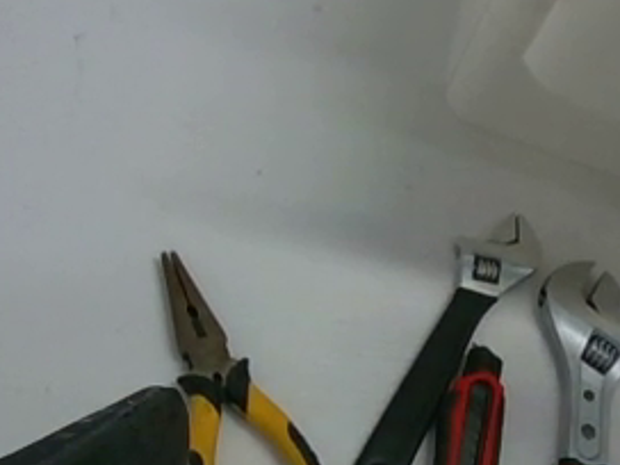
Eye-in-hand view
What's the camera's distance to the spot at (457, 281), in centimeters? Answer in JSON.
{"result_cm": 48.5}
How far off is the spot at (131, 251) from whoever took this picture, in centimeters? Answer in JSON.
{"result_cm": 46.3}
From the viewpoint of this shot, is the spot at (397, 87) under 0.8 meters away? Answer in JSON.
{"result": true}
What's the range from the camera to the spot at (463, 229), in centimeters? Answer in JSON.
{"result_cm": 50.6}
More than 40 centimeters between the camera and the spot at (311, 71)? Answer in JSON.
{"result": true}
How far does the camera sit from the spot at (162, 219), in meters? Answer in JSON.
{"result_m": 0.475}
